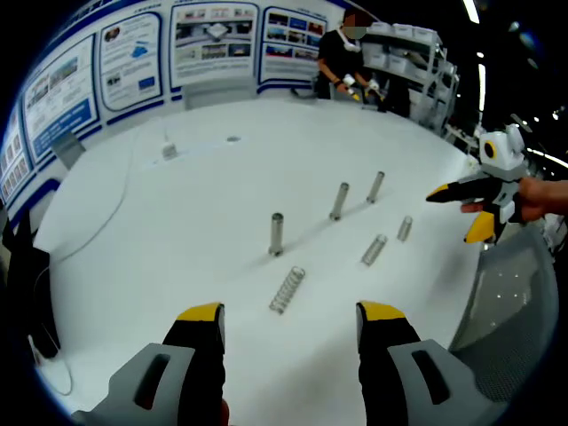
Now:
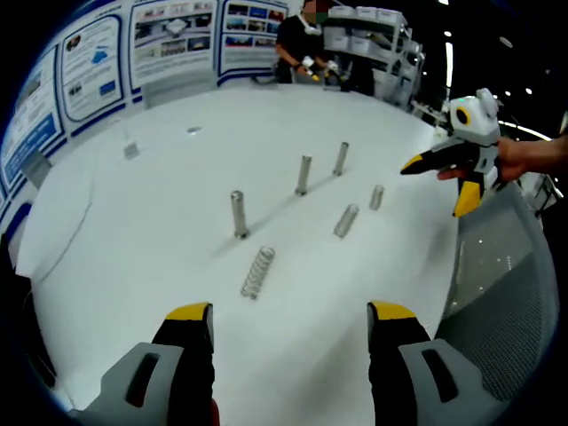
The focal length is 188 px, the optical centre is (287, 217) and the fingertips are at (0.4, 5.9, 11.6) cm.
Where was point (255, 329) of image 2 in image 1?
[277, 341]
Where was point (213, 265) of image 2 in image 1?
[245, 278]
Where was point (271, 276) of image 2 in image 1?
[299, 294]
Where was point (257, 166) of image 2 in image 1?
[295, 186]
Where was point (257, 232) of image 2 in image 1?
[291, 252]
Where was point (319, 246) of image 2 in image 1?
[346, 271]
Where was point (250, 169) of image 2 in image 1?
[288, 189]
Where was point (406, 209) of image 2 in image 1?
[430, 241]
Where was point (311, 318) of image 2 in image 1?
[330, 336]
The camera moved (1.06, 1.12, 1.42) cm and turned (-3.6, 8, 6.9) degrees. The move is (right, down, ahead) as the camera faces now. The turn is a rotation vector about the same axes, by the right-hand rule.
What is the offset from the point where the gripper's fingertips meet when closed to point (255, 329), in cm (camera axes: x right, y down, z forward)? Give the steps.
In image 1: (277, 341)
Lens distortion: too large to triangulate
Depth ≈ 13.8 cm
Right of the camera ≈ -2.7 cm
Down from the camera ≈ 9.5 cm
From the fingertips = (right, down, depth) - fingertips = (-2.7, 9.5, 13.8) - (0.4, 5.9, 11.6) = (-3.1, 3.6, 2.2) cm
Between the fingers? no
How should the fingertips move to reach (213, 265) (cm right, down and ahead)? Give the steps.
In image 1: (245, 278)
Lens distortion: too large to triangulate
Depth ≈ 17.4 cm
Right of the camera ≈ -7.4 cm
Down from the camera ≈ 4.9 cm
From the fingertips = (right, down, depth) - fingertips = (-7.4, 4.9, 17.4) - (0.4, 5.9, 11.6) = (-7.8, -1.0, 5.8) cm
Between the fingers? no
